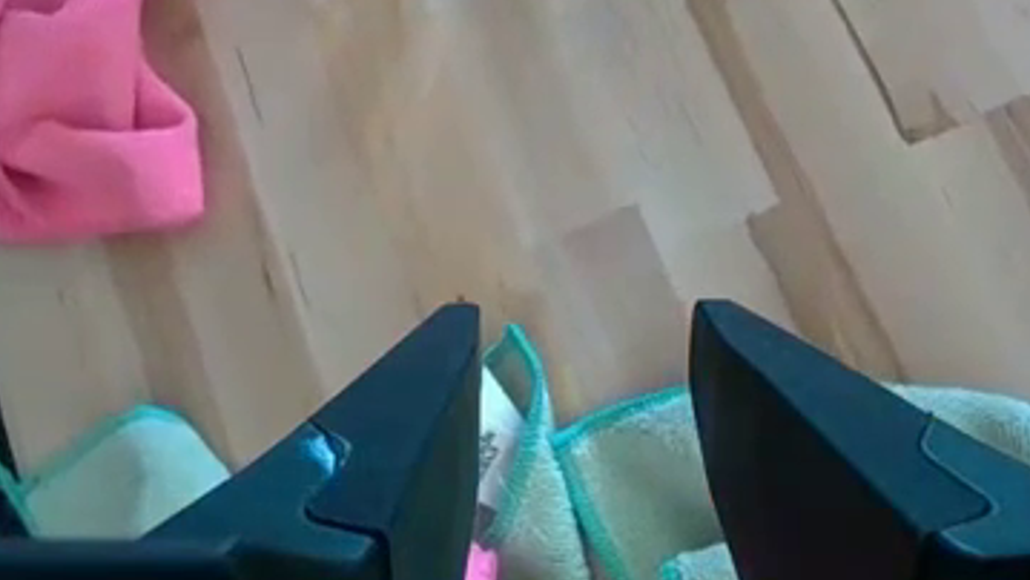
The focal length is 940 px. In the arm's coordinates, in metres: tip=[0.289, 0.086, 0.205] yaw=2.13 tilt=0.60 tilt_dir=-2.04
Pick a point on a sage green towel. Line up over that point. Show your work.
Sage green towel: at (583, 518)
Going straight down, the gripper lands at: (769, 341)
Error right in the picture ≈ -0.060 m
Error up in the picture ≈ -0.059 m
Picture right, in the arm's axes = (cos(yaw), sin(yaw)) = (cos(2.13), sin(2.13)) = (-0.531, 0.848)
Picture up, in the arm's axes = (-sin(yaw), cos(yaw)) = (-0.848, -0.531)
Move = error right × picture right + error up × picture up = -0.060 × (-0.531, 0.848) + (-0.059) × (-0.848, -0.531) = (0.082, -0.020) m
Target = tip + move = (0.289, 0.086) + (0.082, -0.020) = (0.371, 0.066) m
Length of the move = √(0.082² + (-0.020)²) = 0.084 m
Lined up before the move (within 0.02 m)? 0.084 ≥ 0.02, so no
